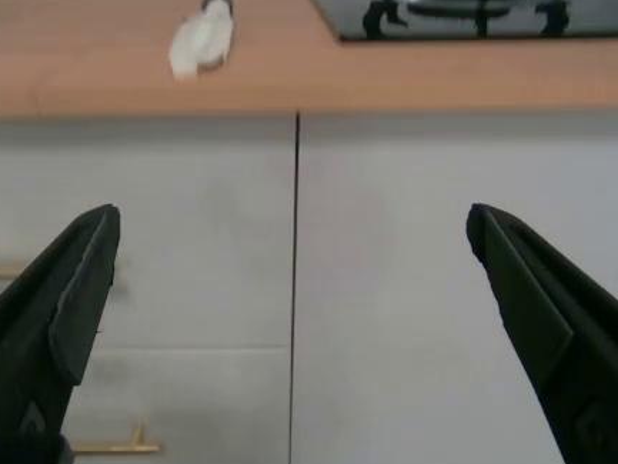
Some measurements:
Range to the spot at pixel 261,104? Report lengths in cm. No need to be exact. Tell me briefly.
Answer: 29 centimetres, roughly.
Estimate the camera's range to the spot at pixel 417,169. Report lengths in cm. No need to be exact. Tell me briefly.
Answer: 35 centimetres or so.
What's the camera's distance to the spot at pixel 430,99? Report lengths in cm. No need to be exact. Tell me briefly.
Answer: Maybe 31 centimetres.
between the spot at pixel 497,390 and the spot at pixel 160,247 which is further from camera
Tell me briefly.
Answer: The farther one is the spot at pixel 497,390.
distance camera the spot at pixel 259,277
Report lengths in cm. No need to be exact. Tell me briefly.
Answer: It's 40 centimetres away.
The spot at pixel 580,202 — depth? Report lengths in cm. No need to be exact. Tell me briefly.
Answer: That's 38 centimetres.
